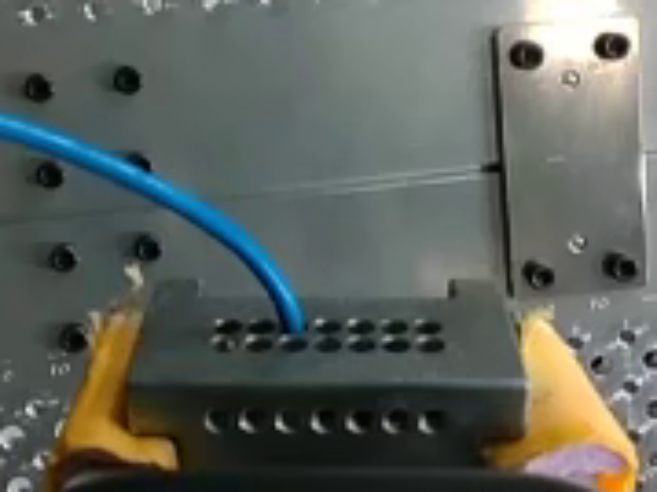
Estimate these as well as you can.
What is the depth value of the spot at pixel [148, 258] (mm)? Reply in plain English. The scene depth at the spot at pixel [148, 258] is 392 mm.
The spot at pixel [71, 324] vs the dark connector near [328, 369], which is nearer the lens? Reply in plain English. From the camera's viewpoint, the closer of the spot at pixel [71, 324] and the dark connector near [328, 369] is the dark connector near [328, 369].
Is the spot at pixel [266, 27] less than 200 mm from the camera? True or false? false
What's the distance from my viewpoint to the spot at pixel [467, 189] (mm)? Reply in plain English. The z-distance from the camera to the spot at pixel [467, 189] is 399 mm.
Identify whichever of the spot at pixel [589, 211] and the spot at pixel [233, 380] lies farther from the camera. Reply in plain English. Of the spot at pixel [589, 211] and the spot at pixel [233, 380], the one sitting further away is the spot at pixel [589, 211].
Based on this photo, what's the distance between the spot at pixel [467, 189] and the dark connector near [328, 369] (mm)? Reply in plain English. The real-world distance between the spot at pixel [467, 189] and the dark connector near [328, 369] is approximately 292 mm.
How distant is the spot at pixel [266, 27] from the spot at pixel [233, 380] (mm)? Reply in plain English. The real-world distance between the spot at pixel [233, 380] and the spot at pixel [266, 27] is approximately 281 mm.
